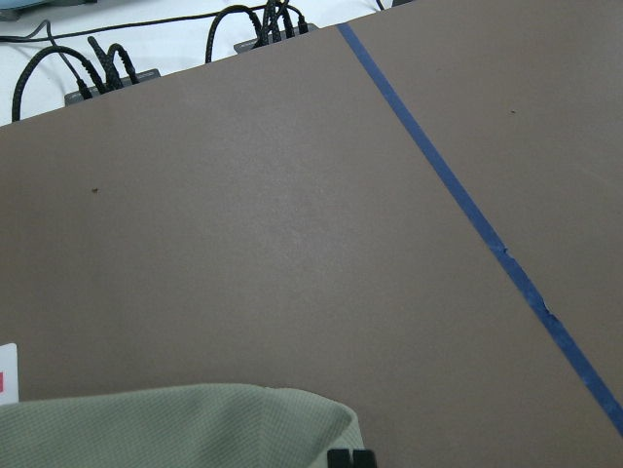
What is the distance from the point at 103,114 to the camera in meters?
0.319

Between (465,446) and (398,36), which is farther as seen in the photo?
(398,36)

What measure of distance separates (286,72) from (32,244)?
21.0 centimetres

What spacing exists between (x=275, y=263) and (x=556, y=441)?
0.175m

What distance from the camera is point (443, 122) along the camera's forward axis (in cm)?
32.5

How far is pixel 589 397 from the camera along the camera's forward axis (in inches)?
9.40

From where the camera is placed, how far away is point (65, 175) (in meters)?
0.294

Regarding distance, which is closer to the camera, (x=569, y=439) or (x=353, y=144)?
(x=569, y=439)

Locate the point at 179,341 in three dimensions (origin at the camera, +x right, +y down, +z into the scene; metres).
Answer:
(-0.073, 0.060, 0.246)

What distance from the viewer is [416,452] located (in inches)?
8.82

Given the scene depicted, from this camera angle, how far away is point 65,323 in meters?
0.249

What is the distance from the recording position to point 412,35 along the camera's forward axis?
14.45 inches

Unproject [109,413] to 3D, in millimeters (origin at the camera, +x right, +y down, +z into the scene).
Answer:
(-102, 91, 226)

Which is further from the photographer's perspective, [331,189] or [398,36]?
[398,36]

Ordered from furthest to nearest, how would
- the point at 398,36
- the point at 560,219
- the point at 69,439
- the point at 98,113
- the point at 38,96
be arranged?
1. the point at 38,96
2. the point at 398,36
3. the point at 98,113
4. the point at 560,219
5. the point at 69,439

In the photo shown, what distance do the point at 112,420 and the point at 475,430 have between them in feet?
0.602

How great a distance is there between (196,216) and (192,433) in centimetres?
12.5

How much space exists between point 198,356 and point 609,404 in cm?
22.0

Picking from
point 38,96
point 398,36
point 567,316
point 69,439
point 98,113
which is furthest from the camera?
point 38,96

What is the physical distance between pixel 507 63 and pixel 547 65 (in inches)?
1.27

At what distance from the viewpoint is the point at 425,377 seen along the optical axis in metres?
0.241

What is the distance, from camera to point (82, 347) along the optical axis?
24.3 centimetres

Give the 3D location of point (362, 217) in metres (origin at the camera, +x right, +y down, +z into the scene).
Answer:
(0.032, -0.009, 0.286)
